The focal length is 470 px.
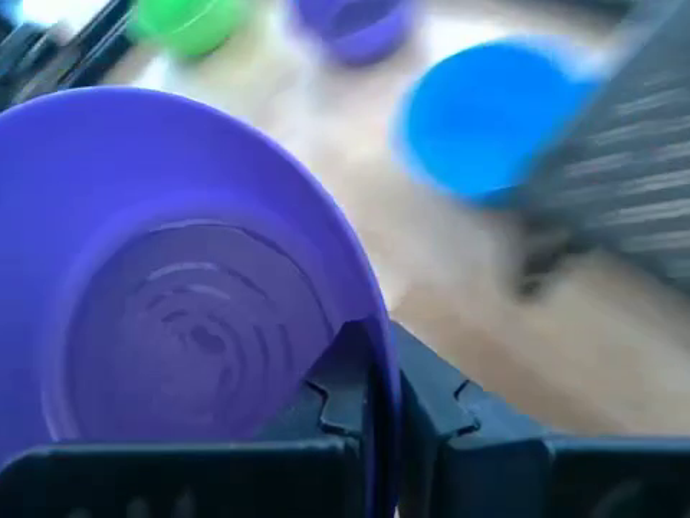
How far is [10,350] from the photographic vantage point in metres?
0.135

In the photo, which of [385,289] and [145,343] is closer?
[145,343]

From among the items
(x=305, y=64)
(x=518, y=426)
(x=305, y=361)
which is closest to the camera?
(x=518, y=426)

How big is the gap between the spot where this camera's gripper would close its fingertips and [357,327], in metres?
0.012

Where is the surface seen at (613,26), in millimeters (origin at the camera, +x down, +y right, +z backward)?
(-174, 201, -352)

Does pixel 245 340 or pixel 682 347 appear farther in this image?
pixel 682 347

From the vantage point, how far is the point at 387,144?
1.262ft

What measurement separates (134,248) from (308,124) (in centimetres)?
30.2

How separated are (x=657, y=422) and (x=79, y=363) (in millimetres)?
286

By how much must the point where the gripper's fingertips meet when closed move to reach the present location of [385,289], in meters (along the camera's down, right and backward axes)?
(0.004, 0.022, -0.229)

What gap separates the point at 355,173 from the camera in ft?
1.260

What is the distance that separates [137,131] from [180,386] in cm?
7.4

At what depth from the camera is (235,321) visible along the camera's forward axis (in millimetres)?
136

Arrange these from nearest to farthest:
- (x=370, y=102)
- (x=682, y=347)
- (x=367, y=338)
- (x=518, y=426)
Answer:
1. (x=518, y=426)
2. (x=367, y=338)
3. (x=682, y=347)
4. (x=370, y=102)

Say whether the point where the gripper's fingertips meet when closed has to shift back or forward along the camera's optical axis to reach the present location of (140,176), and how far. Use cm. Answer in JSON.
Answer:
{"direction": "forward", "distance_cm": 1.9}

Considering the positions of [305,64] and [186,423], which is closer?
[186,423]

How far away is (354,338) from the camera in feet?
0.305

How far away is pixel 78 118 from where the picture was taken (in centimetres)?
11.3

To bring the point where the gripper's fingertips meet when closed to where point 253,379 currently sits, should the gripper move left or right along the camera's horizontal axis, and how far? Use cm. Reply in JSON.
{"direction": "left", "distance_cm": 3.4}

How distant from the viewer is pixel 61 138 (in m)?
0.117

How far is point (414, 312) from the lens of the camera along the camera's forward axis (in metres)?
0.325

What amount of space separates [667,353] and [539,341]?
68mm

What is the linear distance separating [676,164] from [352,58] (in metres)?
0.295

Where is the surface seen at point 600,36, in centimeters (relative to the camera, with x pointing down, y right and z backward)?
(-16.8, 19.2, -35.5)

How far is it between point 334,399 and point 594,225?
0.148 m

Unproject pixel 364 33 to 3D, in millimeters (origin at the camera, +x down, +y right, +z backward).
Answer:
(-183, 15, -378)

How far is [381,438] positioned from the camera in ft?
0.267
